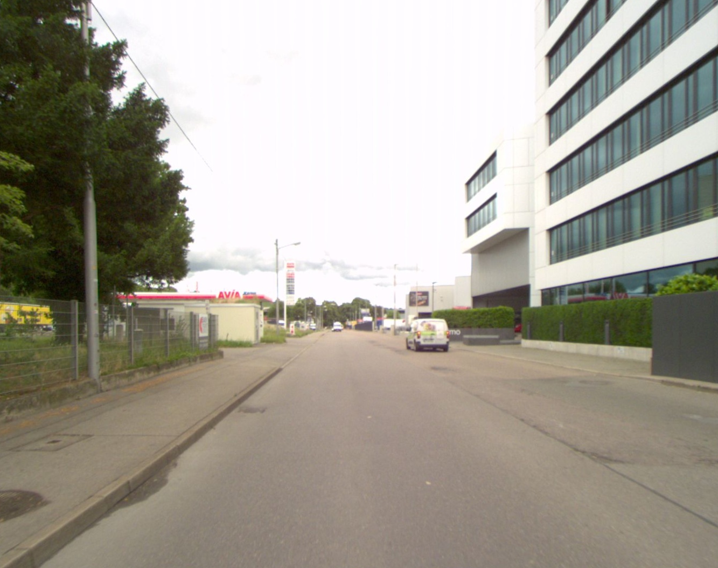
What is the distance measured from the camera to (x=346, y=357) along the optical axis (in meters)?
23.4

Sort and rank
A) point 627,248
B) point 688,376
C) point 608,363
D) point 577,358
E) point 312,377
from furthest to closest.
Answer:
point 627,248, point 577,358, point 608,363, point 312,377, point 688,376

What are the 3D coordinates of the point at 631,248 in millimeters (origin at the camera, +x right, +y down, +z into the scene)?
(11910, -1466, 21476)

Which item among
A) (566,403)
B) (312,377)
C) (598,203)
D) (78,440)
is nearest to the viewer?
(78,440)

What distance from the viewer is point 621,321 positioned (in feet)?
59.8

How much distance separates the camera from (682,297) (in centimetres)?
1107

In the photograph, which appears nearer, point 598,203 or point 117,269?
point 117,269

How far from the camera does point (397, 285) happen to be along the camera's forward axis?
66.6 meters

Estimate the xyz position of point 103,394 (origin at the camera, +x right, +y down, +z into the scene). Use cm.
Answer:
(-503, 220, 957)

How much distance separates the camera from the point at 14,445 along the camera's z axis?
20.4ft

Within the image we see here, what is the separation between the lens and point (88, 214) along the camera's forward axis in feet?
37.6

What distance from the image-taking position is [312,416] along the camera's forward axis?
8945 mm

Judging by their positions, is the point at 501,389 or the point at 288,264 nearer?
the point at 501,389

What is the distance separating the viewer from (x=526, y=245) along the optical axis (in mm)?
37760

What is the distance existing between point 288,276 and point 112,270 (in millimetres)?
51922

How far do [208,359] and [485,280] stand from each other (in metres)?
35.3

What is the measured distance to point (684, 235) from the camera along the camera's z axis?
18158 millimetres

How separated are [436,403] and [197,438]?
4.79 metres

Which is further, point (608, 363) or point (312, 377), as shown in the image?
point (608, 363)

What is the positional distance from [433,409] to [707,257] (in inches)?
542

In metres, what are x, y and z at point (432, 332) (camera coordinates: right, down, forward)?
(3.75, 2.52, 24.69)

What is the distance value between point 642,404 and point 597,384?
273 cm

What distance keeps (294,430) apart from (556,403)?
16.7ft
